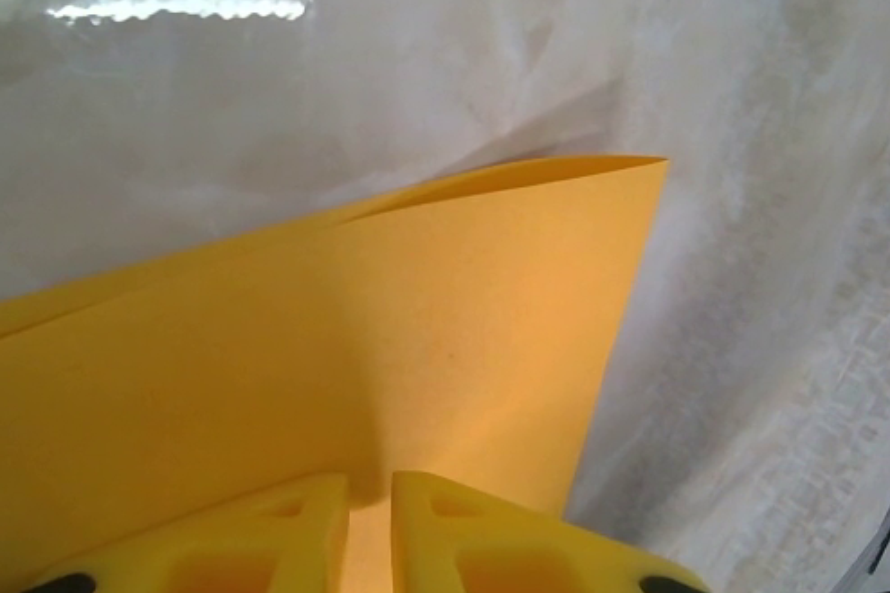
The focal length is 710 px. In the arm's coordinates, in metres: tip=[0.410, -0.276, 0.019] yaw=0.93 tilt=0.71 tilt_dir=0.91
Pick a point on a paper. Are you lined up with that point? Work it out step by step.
Paper: pixel (336, 328)
Going straight down, the gripper lands at: (360, 497)
Error right in the picture ≈ -0.004 m
Error up in the picture ≈ 0.028 m
Picture right, in the arm's axes = (cos(yaw), sin(yaw)) = (cos(0.93), sin(0.93)) = (0.598, 0.802)
Picture up, in the arm's axes = (-sin(yaw), cos(yaw)) = (-0.802, 0.598)
Move = error right * picture right + error up * picture up = -0.004 * (0.598, 0.802) + 0.028 * (-0.802, 0.598) = (-0.025, 0.014) m
Target = tip + move = (0.410, -0.276) + (-0.025, 0.014) = (0.385, -0.262) m
Length of the move = sqrt((-0.025)^2 + 0.014^2) = 0.029 m
Lined up (within 0.02 m)? 0.029 >= 0.02, so no
